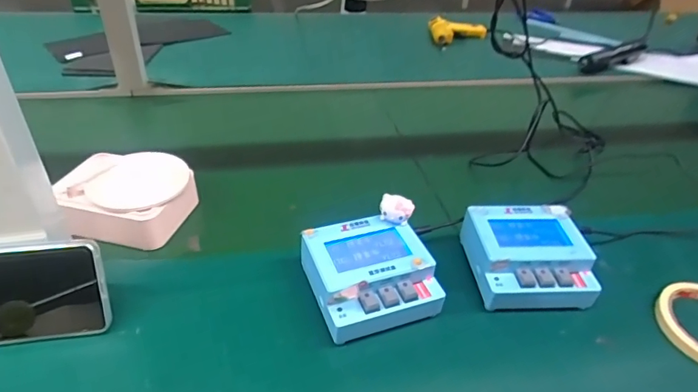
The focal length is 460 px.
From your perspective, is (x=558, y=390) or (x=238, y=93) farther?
(x=238, y=93)

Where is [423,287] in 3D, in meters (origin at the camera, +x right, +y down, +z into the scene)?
(0.066, 0.080, 0.402)

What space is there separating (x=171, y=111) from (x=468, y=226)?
0.551 metres

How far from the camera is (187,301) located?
0.405m

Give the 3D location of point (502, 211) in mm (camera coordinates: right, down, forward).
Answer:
(155, 16, 463)

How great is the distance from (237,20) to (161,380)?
3.079ft

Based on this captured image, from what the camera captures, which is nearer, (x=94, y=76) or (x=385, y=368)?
(x=385, y=368)

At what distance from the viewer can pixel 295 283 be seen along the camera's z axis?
0.424 meters

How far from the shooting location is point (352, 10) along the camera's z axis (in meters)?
1.417

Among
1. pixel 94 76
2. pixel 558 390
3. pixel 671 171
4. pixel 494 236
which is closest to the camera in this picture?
pixel 558 390

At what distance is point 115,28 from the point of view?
69.0 cm

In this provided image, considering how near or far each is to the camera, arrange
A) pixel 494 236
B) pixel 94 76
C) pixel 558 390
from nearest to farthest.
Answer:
pixel 558 390 → pixel 494 236 → pixel 94 76

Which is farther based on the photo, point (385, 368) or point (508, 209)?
point (508, 209)

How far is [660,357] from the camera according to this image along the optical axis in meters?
0.395

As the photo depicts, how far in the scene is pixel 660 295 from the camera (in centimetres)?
43.5

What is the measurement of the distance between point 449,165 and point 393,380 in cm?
36.4

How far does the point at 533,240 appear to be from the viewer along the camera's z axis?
0.432 metres

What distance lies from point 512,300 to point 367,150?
34.9 cm

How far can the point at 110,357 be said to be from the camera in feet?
1.186

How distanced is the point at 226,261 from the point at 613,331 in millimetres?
360

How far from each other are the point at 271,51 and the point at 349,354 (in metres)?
0.722

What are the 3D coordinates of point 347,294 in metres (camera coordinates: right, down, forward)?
(-0.001, 0.078, 0.361)

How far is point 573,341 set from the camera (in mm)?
403
